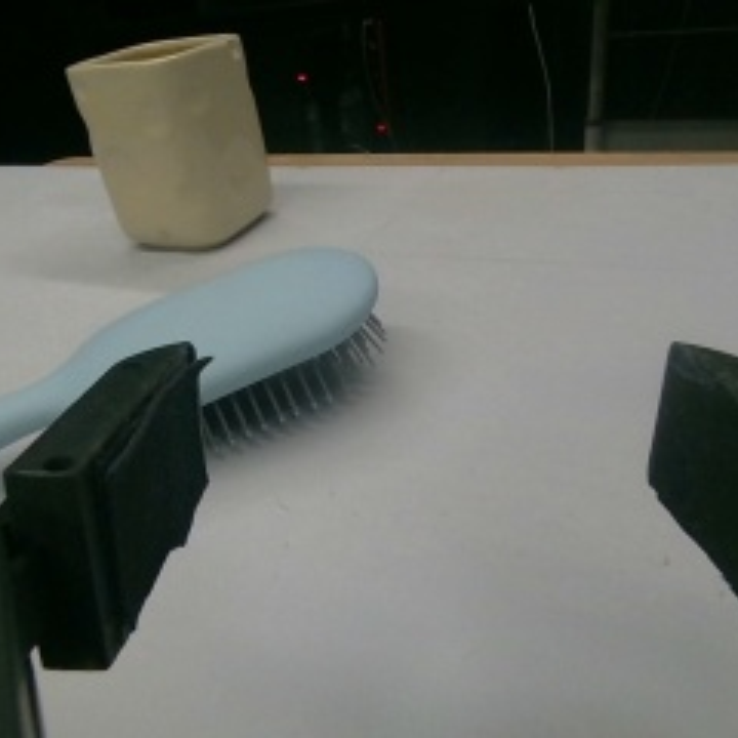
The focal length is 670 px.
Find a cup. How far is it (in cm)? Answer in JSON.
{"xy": [161, 93], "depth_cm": 34.5}
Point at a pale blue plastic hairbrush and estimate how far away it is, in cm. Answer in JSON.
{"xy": [281, 324], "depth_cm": 22.1}
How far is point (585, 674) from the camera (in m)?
0.151
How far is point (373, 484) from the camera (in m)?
0.211
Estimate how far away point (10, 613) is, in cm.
5.5
